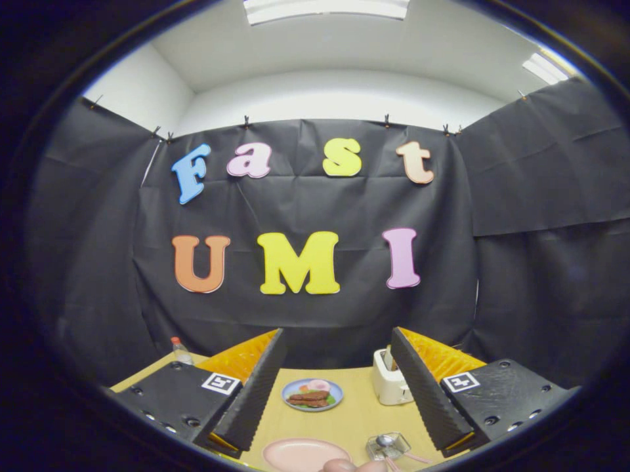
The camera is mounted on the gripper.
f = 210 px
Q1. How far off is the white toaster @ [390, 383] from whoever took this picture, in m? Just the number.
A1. 0.387

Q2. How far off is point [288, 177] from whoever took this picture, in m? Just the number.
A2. 0.940

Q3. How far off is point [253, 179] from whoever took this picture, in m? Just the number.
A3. 0.923

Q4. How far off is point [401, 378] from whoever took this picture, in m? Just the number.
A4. 0.390

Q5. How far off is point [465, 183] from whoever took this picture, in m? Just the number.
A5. 0.923

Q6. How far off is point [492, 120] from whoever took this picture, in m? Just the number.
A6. 0.613

